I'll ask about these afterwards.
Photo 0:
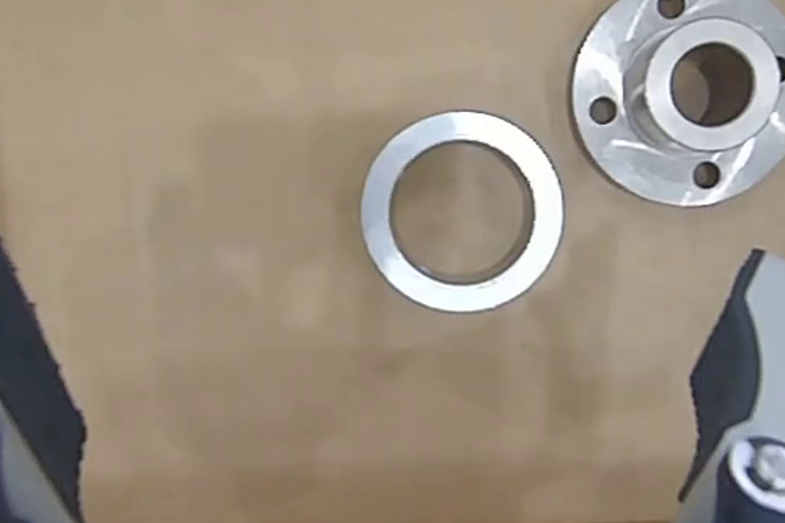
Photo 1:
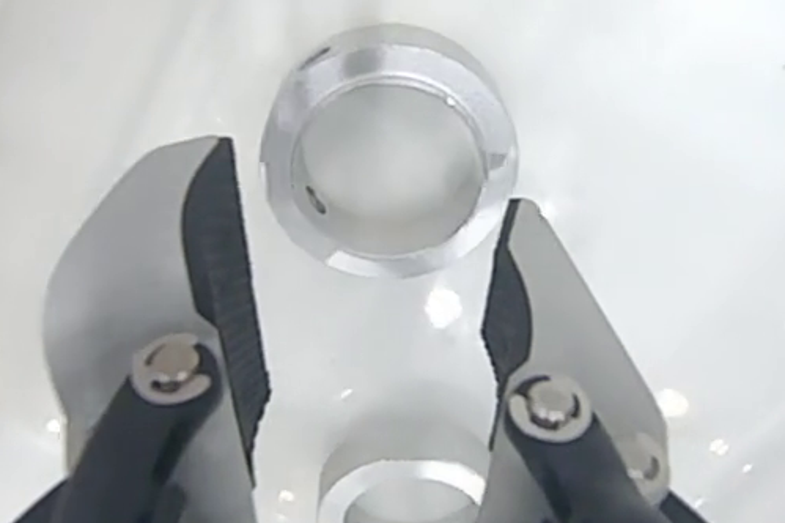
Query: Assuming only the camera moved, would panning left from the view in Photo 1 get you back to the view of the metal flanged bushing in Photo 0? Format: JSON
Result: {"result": "yes"}
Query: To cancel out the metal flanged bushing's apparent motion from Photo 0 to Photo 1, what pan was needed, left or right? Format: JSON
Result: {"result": "left"}
